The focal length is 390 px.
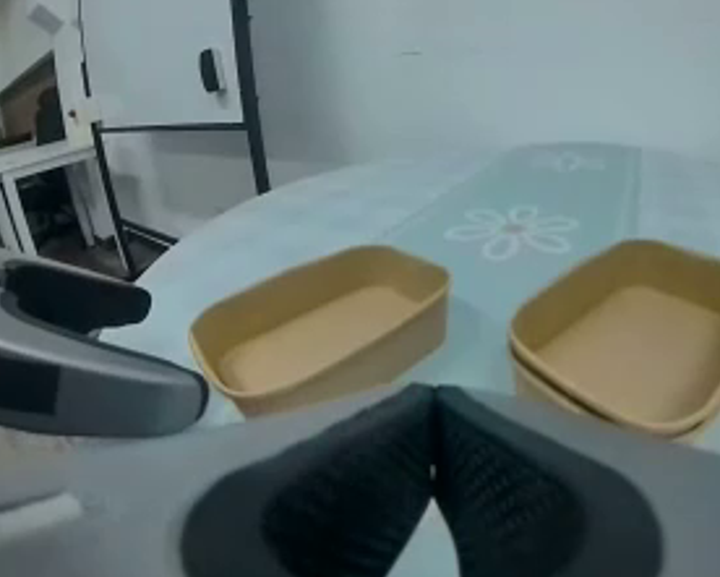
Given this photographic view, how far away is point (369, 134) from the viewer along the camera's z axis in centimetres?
113.1

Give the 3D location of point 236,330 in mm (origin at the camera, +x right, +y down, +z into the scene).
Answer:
(-94, 33, 308)

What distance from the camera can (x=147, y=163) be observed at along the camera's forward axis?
2.043m

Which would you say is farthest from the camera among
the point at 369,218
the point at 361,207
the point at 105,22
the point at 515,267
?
the point at 105,22

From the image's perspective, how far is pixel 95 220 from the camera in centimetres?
274.7

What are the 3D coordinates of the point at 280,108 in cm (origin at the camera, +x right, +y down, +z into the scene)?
(-29.8, -61.8, 129.8)

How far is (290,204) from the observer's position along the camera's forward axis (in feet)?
2.039

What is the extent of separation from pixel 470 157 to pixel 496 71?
26.5 cm

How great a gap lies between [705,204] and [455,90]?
68.8cm

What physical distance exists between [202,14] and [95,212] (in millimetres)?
2315

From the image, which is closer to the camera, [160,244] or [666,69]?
[666,69]

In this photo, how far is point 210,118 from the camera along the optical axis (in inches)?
41.15

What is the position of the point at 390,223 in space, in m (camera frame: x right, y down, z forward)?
(0.038, -0.083, 0.504)

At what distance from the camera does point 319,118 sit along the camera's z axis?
1.215 metres

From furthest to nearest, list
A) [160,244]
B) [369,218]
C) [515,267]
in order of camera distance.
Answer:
[160,244] → [369,218] → [515,267]

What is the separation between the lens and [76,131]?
1.987 meters

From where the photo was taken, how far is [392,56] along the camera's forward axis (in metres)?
0.957

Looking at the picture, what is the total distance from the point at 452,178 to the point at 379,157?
54.8 cm

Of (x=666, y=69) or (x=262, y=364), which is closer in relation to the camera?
(x=262, y=364)

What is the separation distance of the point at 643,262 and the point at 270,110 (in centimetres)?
135.9

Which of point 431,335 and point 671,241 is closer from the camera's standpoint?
point 431,335

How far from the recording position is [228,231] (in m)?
0.550

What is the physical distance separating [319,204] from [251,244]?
0.485ft
